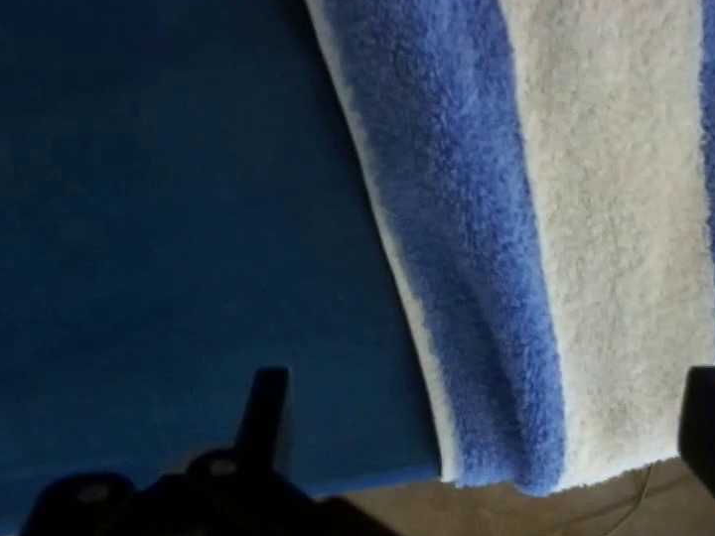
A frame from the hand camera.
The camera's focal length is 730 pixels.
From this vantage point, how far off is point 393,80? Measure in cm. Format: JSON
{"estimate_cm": 23.3}
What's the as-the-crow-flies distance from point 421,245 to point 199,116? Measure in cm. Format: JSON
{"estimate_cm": 8.3}
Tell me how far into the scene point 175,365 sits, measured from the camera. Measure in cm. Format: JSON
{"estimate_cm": 24.5}
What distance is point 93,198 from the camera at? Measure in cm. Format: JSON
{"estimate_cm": 23.3}
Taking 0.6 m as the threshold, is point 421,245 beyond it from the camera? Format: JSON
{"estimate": false}
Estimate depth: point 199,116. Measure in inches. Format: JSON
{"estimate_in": 9.2}
